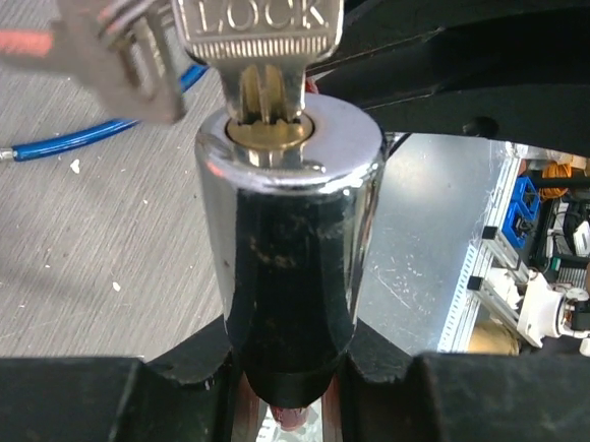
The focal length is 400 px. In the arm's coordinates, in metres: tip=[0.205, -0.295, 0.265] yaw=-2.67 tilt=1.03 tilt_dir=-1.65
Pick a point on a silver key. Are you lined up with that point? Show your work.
Silver key: pixel (261, 43)
Going straight down, the gripper lands at: (99, 249)
Error right in the picture ≈ -0.062 m, after correcting for the viewing angle (in raw pixels, the point is right of the landing spot)
Error up in the picture ≈ 0.051 m
Picture right, in the arm's axes = (cos(yaw), sin(yaw)) = (cos(-2.67), sin(-2.67)) = (-0.891, -0.454)
Picture up, in the arm's axes = (-sin(yaw), cos(yaw)) = (0.454, -0.891)
Move = error right * picture right + error up * picture up = -0.062 * (-0.891, -0.454) + 0.051 * (0.454, -0.891) = (0.078, -0.017) m
Target = tip + move = (0.205, -0.295) + (0.078, -0.017) = (0.283, -0.312) m
Distance to move = sqrt(0.078^2 + (-0.017)^2) = 0.080 m
Lined up (within 0.02 m)? 0.080 >= 0.02, so no
